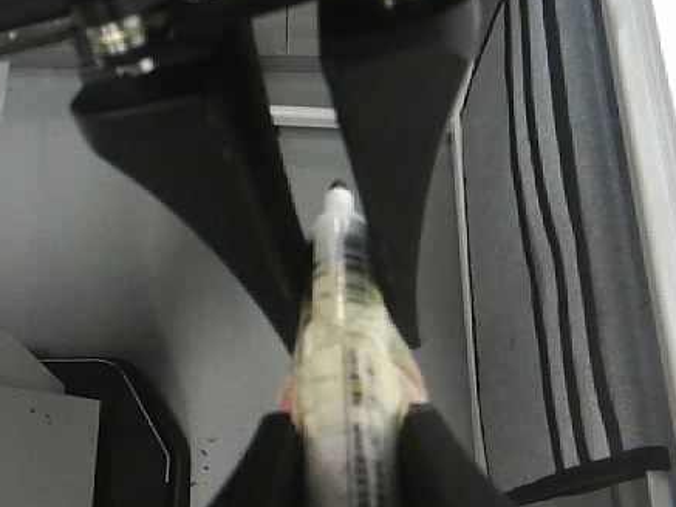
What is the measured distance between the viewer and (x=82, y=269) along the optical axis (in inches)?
46.25

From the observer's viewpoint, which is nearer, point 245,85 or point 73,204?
point 245,85

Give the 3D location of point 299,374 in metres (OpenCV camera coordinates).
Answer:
(-0.006, 0.020, 0.125)

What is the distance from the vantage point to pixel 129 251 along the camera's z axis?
1.194 metres

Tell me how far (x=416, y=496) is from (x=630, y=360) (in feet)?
1.119

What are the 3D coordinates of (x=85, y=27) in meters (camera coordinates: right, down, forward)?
(-0.035, -0.032, 0.108)

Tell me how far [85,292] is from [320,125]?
458mm

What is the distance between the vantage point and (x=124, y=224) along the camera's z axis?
121.1 cm

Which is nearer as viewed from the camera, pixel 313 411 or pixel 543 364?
pixel 313 411

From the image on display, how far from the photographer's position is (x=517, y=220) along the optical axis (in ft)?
1.864

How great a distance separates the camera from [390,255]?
0.133 meters

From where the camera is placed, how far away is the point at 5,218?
1196 millimetres

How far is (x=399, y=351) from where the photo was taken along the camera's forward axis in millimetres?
132

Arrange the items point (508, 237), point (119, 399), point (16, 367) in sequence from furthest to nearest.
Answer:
1. point (119, 399)
2. point (16, 367)
3. point (508, 237)

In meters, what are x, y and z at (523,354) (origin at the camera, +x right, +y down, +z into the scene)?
(0.135, 0.074, 0.549)

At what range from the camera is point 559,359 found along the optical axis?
1.579ft

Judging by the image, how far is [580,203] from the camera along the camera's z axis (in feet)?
1.496

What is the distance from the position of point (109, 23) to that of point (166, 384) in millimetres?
1054

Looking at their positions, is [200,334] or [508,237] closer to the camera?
[508,237]

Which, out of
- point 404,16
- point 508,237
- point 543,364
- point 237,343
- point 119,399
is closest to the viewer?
point 404,16

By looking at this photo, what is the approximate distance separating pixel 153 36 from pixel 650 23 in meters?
0.297

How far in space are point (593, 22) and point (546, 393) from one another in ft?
0.771

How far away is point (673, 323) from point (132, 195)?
3.449ft
